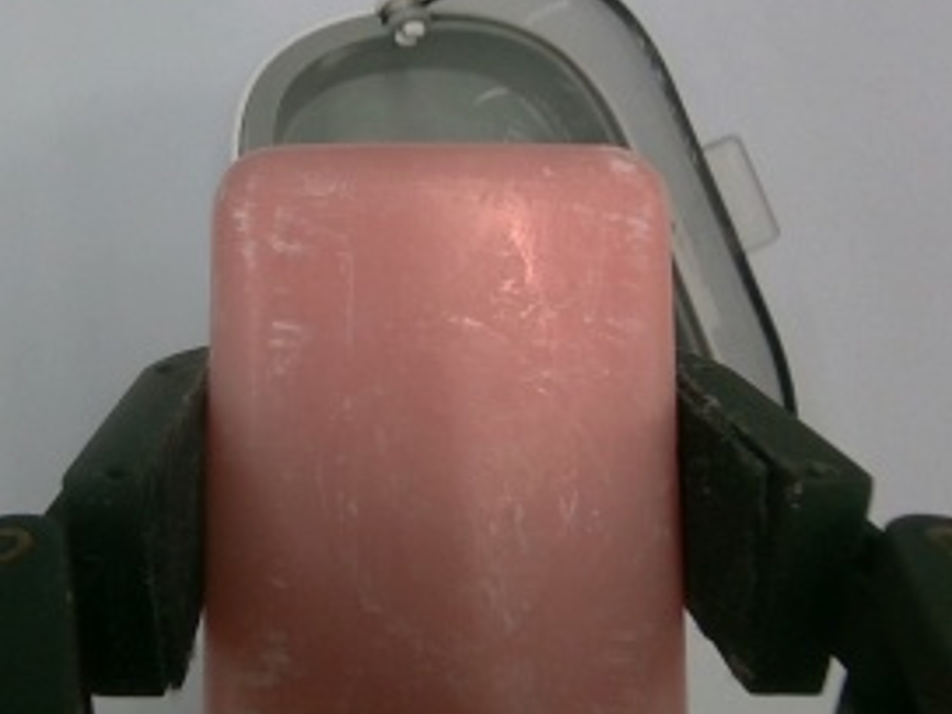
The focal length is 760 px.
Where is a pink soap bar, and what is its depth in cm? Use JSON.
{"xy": [446, 645], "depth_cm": 8.0}
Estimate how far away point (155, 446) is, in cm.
7.3
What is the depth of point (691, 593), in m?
0.08
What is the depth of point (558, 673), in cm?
8.0
